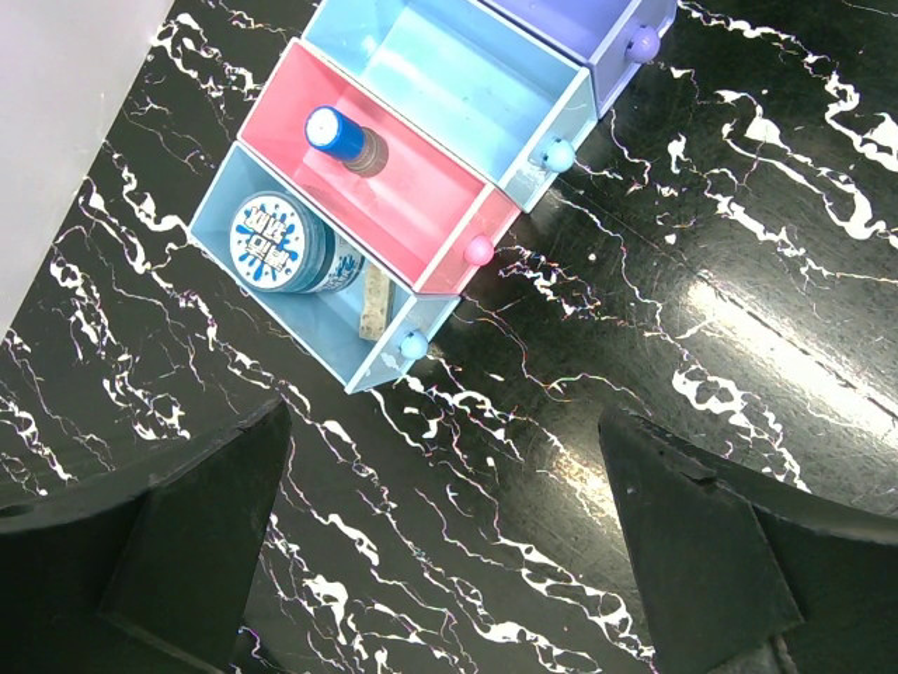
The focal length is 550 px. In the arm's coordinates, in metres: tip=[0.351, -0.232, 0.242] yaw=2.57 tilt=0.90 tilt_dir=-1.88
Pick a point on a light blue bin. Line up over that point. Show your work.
Light blue bin: pixel (494, 94)
Spot straight below the gripper: (555, 369)
Error right in the picture ≈ -0.041 m
Error up in the picture ≈ 0.184 m
Picture right, in the arm's axes = (cos(yaw), sin(yaw)) = (cos(2.57), sin(2.57)) = (-0.841, 0.541)
Picture up, in the arm's axes = (-sin(yaw), cos(yaw)) = (-0.541, -0.841)
Move = error right · picture right + error up · picture up = -0.041 · (-0.841, 0.541) + 0.184 · (-0.541, -0.841) = (-0.065, -0.177) m
Target = tip + move = (0.351, -0.232) + (-0.065, -0.177) = (0.286, -0.409) m
Length of the move = √((-0.065)² + (-0.177)²) = 0.189 m
Lined up before the move (within 0.02 m)? 0.189 ≥ 0.02, so no
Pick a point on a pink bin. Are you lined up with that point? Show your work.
Pink bin: pixel (425, 214)
Spot straight below the gripper: (555, 369)
Error right in the picture ≈ -0.090 m
Error up in the picture ≈ 0.107 m
Picture right, in the arm's axes = (cos(yaw), sin(yaw)) = (cos(2.57), sin(2.57)) = (-0.841, 0.541)
Picture up, in the arm's axes = (-sin(yaw), cos(yaw)) = (-0.541, -0.841)
Move = error right · picture right + error up · picture up = -0.090 · (-0.841, 0.541) + 0.107 · (-0.541, -0.841) = (0.018, -0.139) m
Target = tip + move = (0.351, -0.232) + (0.018, -0.139) = (0.369, -0.371) m
Length of the move = √(0.018² + (-0.139)²) = 0.140 m
Lined up (within 0.02 m)? 0.140 ≥ 0.02, so no
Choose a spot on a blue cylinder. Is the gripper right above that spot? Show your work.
Blue cylinder: pixel (331, 132)
Spot straight below the gripper: (555, 369)
Error right in the picture ≈ -0.128 m
Error up in the picture ≈ 0.146 m
Picture right, in the arm's axes = (cos(yaw), sin(yaw)) = (cos(2.57), sin(2.57)) = (-0.841, 0.541)
Picture up, in the arm's axes = (-sin(yaw), cos(yaw)) = (-0.541, -0.841)
Move = error right · picture right + error up · picture up = -0.128 · (-0.841, 0.541) + 0.146 · (-0.541, -0.841) = (0.029, -0.192) m
Target = tip + move = (0.351, -0.232) + (0.029, -0.192) = (0.380, -0.424) m
Length of the move = √(0.029² + (-0.192)²) = 0.194 m
Lined up (within 0.02 m)? 0.194 ≥ 0.02, so no
